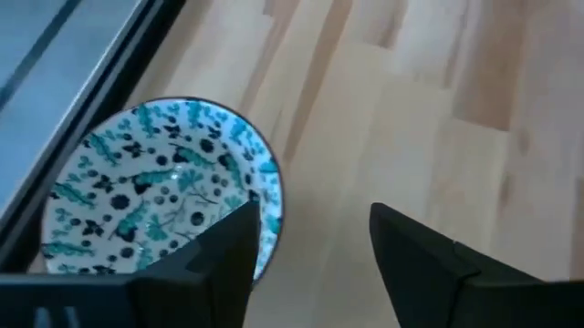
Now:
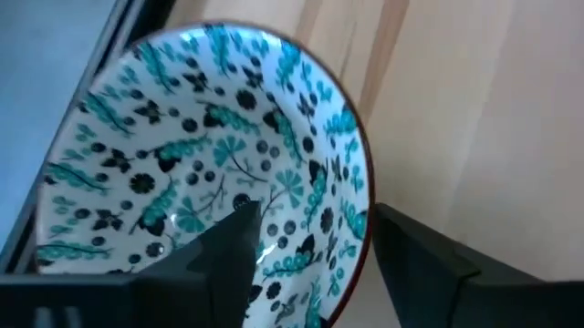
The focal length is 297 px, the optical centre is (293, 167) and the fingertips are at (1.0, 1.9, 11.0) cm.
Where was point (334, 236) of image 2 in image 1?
[262, 235]
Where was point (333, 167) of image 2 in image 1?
[264, 194]
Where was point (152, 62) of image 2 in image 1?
[143, 116]
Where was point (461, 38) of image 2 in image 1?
[348, 116]
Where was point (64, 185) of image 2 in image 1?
[64, 200]
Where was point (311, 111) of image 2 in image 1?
[251, 158]
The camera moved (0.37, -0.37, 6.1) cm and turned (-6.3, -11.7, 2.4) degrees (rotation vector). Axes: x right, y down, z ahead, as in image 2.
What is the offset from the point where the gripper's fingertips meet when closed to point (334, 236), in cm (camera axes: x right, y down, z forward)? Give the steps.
Match in image 1: (262, 235)
Lens distortion: small
Without the rotation = (262, 235) rotated by (6.3, 11.7, -2.4) degrees = (325, 201)
Disparity in y = 201 - 236 = -35 px
Pixels from centre = 201 - 167 = 34 px
Depth = (focal length * move down - pixels from centre * move ahead) / disparity = (297 * (-0.37) - 34 * 6.1) / (-35) = (-109.89 - 207.4) / (-35) = -317.29 / (-35) = 9.1 cm
Right of the camera = (x - centre x) * depth / focal length = (334 - 293) * 9.1 / 297 = 1.3 cm
Down from the camera = (y - centre y) * depth / focal length = (236 - 167) * 9.1 / 297 = 2.1 cm
From the fingertips = (right, down, depth) - fingertips = (1.3, 2.1, 9.1) - (1.0, 1.9, 11.0) = (0.3, 0.2, -1.9) cm
Between the fingers? yes
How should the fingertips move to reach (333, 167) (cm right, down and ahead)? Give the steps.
Match in image 1: (264, 194)
Lens distortion: small
Without the rotation = (264, 194) rotated by (6.3, 11.7, -2.4) degrees = (325, 161)
Disparity in x = 325 - 333 = -8 px, too small to triangulate
Depth by eye ≈ 9.5 cm
Right of the camera = (x - centre x) * depth / focal length = (333 - 293) * 9.5 / 297 = 1.3 cm
Down from the camera = (y - centre y) * depth / focal length = (167 - 167) * 9.5 / 297 = 0.0 cm
From the fingertips = (right, down, depth) - fingertips = (1.3, 0.0, 9.5) - (1.0, 1.9, 11.0) = (0.3, -1.9, -1.5) cm
Between the fingers? no
